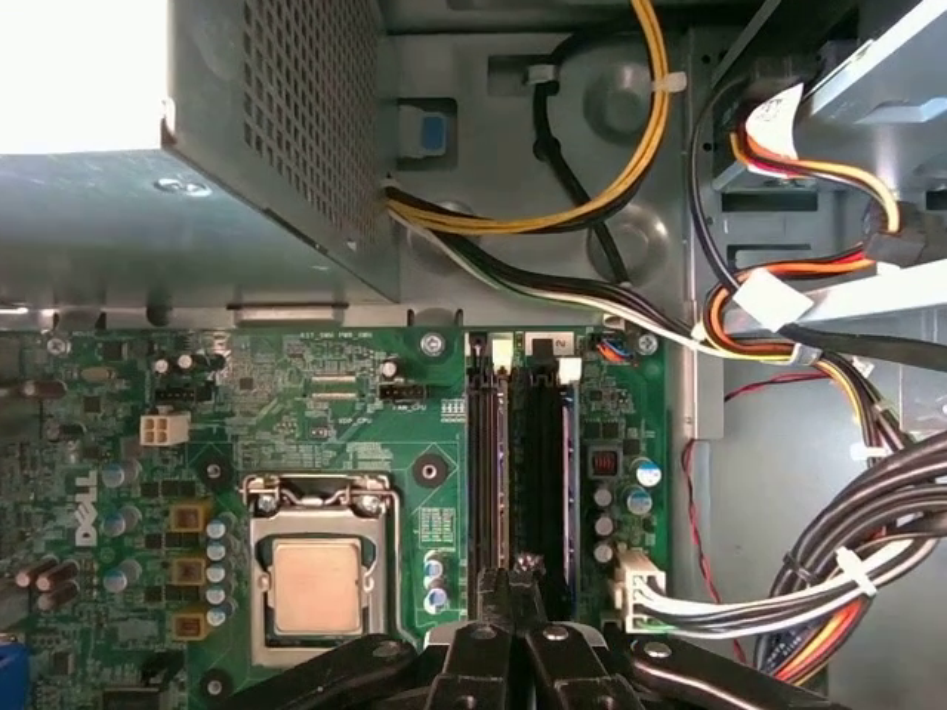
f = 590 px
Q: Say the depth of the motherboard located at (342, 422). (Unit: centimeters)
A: 20.1 centimeters or so.
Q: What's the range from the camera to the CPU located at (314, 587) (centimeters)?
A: The CPU located at (314, 587) sits about 19.5 centimeters away.
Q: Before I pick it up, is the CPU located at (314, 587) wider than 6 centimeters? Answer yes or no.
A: No
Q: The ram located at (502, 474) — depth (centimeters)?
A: I'd estimate 18.2 centimeters.
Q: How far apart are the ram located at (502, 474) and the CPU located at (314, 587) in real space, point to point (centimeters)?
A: ~7.5 centimeters
